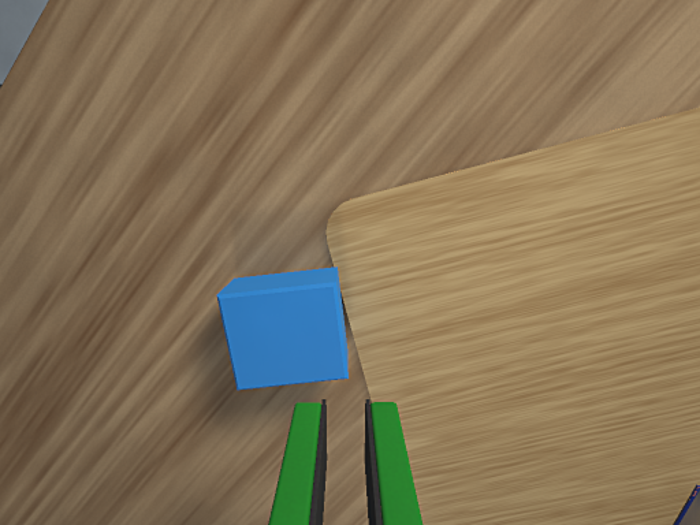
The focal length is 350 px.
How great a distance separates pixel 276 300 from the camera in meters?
0.134

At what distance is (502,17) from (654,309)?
0.146 meters

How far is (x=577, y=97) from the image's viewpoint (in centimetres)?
14.2

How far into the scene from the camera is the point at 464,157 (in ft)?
0.484

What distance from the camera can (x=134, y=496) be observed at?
18.9 cm

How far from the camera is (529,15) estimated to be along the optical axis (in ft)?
0.443

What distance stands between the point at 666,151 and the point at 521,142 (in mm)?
61

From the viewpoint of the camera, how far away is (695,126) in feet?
0.474

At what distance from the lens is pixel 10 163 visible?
0.146 meters

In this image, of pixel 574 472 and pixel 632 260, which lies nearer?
pixel 632 260

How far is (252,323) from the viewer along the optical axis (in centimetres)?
13.7

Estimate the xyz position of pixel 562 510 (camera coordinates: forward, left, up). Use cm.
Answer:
(19.3, -11.7, -13.6)

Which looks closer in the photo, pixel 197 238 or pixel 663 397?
pixel 197 238

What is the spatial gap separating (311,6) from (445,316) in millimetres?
140

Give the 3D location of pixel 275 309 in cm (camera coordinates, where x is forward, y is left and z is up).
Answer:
(13.5, 2.9, -1.8)

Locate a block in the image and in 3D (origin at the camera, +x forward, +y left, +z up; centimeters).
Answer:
(285, 328), at (13.7, 2.5, -2.6)

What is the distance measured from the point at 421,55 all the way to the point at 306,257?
0.095 m

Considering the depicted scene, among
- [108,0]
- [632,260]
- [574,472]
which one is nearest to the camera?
[108,0]
